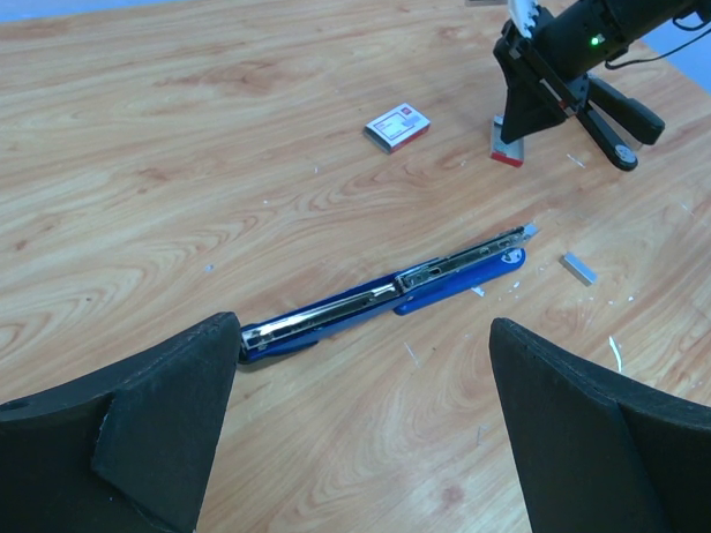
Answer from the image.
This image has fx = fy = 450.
Input: how far away is the point at column 567, row 180 from the camera in this shot
Output: 51.7 centimetres
Input: Work out which of the point at column 315, row 475 and the point at column 54, row 141 is closer to the camera.
Output: the point at column 315, row 475
Input: Let me know the depth of the point at column 67, row 458.
Output: 6.8 centimetres
Input: When you look at this picture and think about how far things are from the camera, which would you say is nearer, the point at column 102, row 352 or the point at column 172, row 140?
Output: the point at column 102, row 352
Input: In this picture, how far from the camera is the point at column 678, row 239?
Output: 50.6 centimetres
